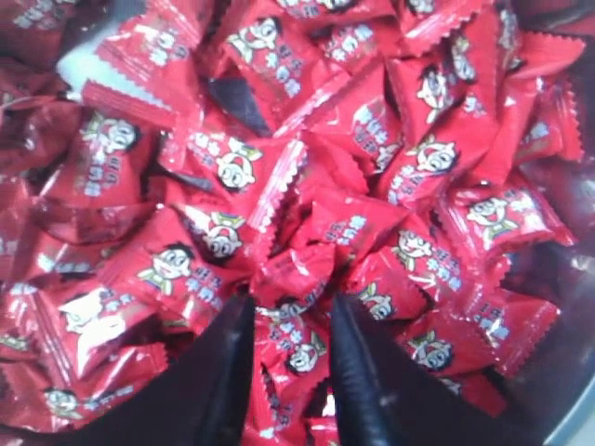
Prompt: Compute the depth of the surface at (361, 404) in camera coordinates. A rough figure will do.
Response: 8 centimetres

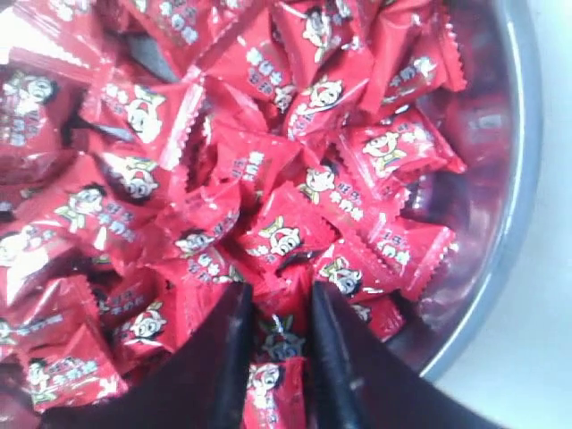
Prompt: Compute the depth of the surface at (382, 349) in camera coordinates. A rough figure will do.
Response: 8 centimetres

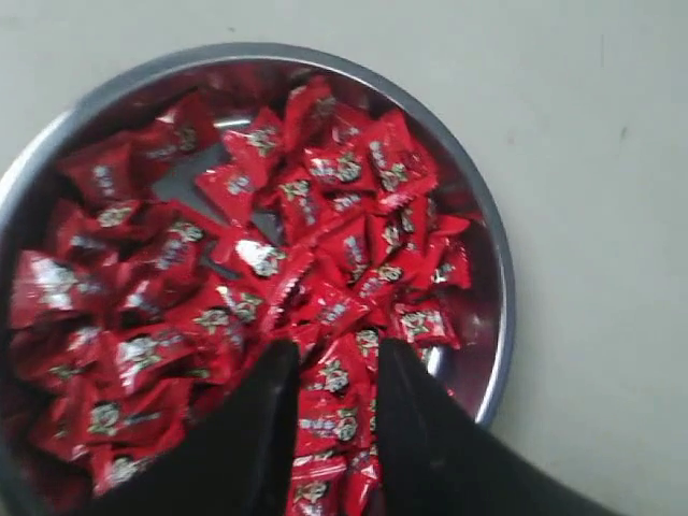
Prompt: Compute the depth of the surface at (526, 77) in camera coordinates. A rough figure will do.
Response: 33 centimetres

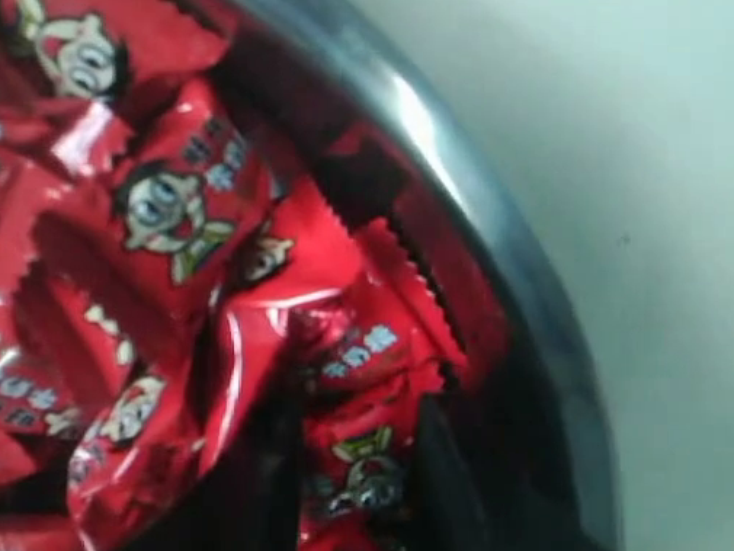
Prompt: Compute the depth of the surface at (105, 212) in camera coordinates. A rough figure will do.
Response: 9 centimetres

